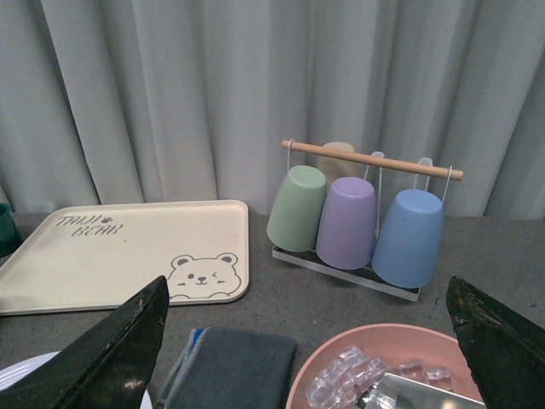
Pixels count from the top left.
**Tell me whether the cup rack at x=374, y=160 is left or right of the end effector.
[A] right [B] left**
[A] right

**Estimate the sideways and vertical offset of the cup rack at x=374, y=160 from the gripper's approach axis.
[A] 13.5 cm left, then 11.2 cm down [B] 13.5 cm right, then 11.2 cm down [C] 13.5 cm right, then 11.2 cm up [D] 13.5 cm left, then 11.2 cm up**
[B] 13.5 cm right, then 11.2 cm down

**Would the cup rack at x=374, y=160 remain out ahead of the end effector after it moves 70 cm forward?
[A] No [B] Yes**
[A] No

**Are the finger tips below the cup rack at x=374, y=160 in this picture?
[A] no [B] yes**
[B] yes

